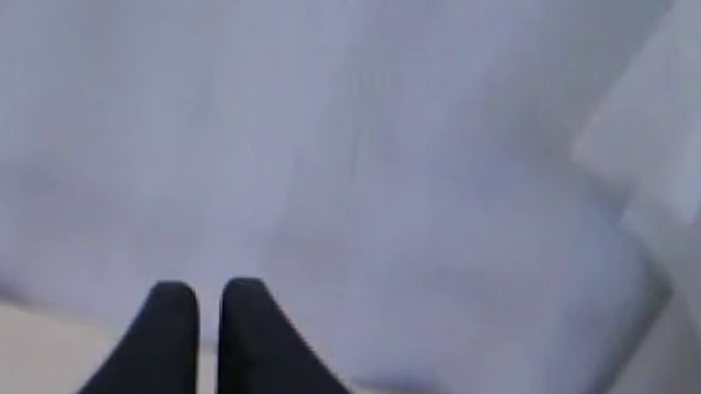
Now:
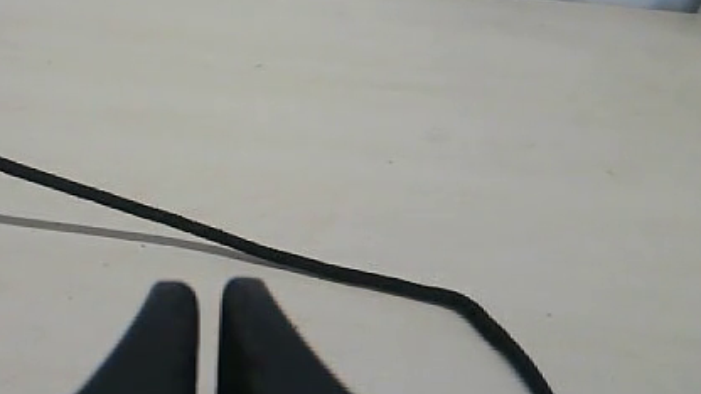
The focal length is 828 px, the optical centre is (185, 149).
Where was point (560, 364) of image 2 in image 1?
out of view
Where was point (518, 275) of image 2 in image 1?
out of view
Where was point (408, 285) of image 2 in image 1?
out of view
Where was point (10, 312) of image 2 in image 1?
out of view
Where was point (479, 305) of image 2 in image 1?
out of view
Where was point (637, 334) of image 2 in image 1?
out of view
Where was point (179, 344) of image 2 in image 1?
on the gripper
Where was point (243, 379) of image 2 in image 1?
on the gripper
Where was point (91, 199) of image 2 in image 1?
out of view
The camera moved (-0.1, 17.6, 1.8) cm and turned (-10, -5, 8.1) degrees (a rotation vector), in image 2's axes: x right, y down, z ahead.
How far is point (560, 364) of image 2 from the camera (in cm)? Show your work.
Match in image 1: out of view, so can't triangulate
Depth by eye ≈ 36.5 cm
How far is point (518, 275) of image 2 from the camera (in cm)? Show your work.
Match in image 1: out of view, so can't triangulate
Depth by eye ≈ 41.1 cm
